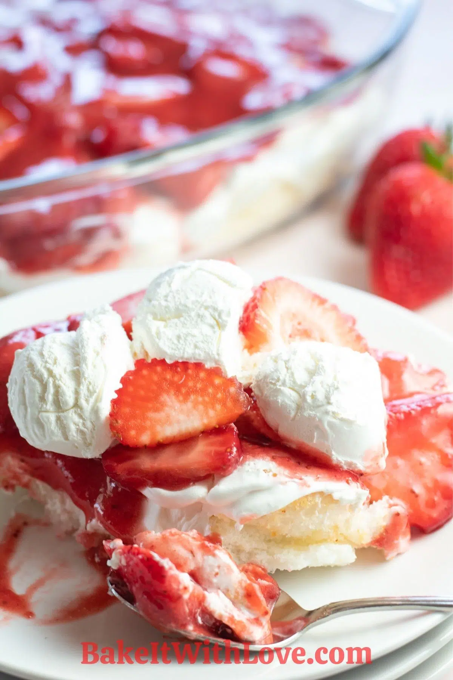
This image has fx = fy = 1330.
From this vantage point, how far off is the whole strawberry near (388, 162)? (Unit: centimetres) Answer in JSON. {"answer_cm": 44.2}
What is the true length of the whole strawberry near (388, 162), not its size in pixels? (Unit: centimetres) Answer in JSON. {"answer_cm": 4.2}
